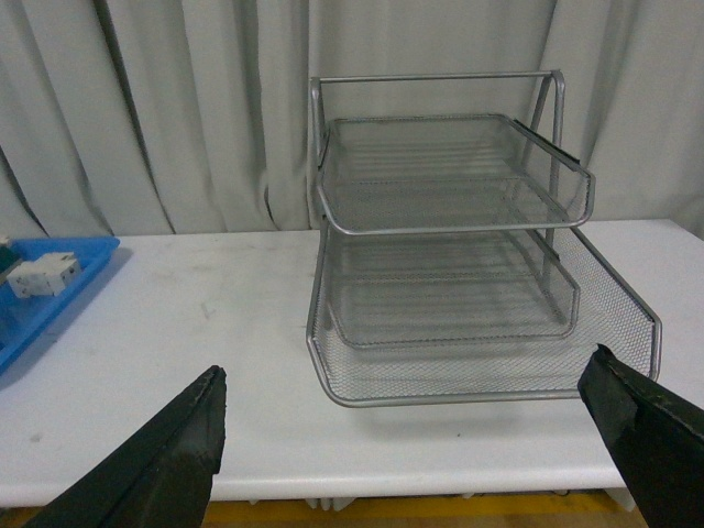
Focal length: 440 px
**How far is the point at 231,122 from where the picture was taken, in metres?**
0.639 m

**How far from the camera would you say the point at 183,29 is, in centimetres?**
59.4 cm

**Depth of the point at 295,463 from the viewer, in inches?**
15.1 in

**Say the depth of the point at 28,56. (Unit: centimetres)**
59.6 cm

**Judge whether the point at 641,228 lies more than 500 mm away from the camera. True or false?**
true

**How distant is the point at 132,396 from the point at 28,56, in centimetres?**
49.6 cm

